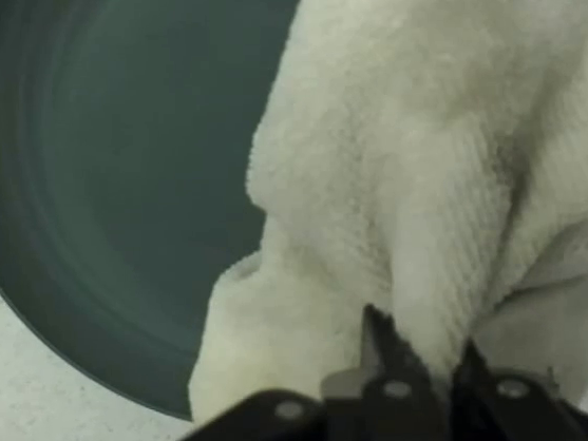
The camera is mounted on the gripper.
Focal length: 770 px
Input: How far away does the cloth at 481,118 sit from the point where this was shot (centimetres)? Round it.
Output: 15 centimetres
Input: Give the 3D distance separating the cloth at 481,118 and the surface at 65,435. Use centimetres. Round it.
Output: 31 centimetres
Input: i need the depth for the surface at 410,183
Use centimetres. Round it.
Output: 15 centimetres
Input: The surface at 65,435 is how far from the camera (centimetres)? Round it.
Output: 39 centimetres
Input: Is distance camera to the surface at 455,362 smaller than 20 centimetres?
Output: yes
